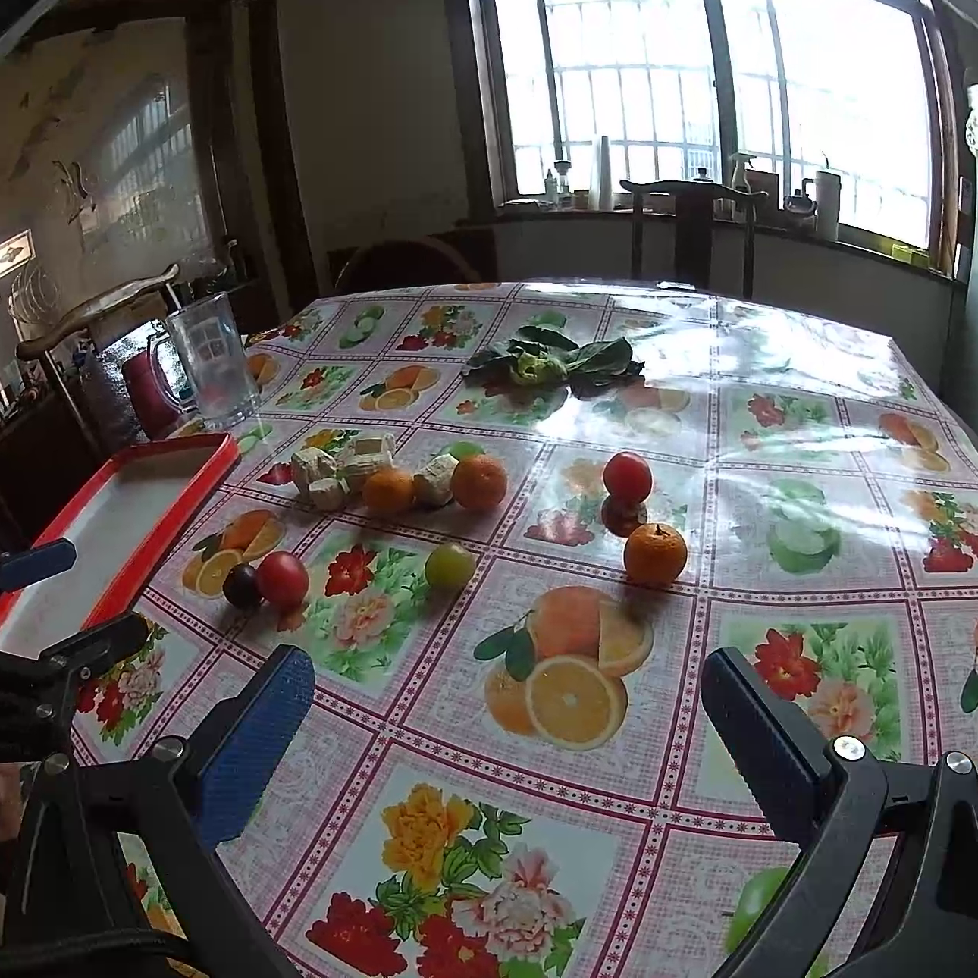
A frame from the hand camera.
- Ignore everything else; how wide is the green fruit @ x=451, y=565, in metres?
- roughly 0.026 metres
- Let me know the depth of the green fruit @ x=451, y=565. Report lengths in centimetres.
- The green fruit @ x=451, y=565 sits about 24.7 centimetres away.
